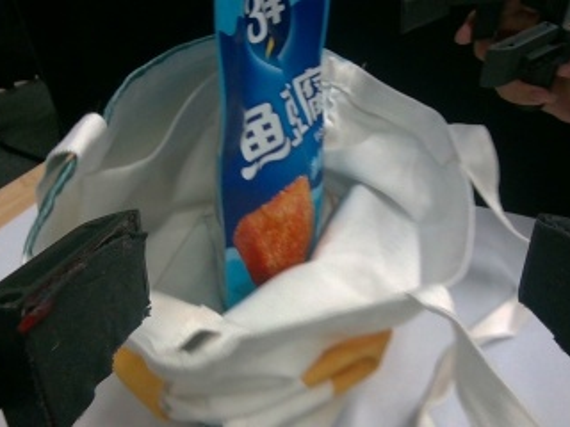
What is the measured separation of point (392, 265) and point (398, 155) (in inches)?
4.74

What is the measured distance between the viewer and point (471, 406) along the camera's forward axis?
151mm

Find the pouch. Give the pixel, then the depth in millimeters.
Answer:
[271,134], 227 millimeters

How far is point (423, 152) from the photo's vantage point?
32.7 cm

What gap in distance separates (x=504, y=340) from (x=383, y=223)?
0.127 metres

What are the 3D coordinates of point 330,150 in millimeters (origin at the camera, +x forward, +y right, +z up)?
(347, 41, 57)

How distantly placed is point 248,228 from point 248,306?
0.046m

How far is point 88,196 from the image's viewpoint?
7.97 inches

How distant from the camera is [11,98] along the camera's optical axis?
6.686 feet

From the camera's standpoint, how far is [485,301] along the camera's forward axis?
31.3 centimetres

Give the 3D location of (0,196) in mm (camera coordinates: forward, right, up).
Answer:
(439, -317, 19)

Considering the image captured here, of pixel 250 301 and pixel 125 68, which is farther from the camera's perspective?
pixel 125 68

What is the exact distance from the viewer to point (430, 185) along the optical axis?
30.8 centimetres

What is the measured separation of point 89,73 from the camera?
1304mm

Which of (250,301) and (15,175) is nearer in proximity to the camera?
(250,301)

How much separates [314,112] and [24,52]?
145.3 centimetres

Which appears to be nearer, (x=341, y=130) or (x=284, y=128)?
(x=284, y=128)

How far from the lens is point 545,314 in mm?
81
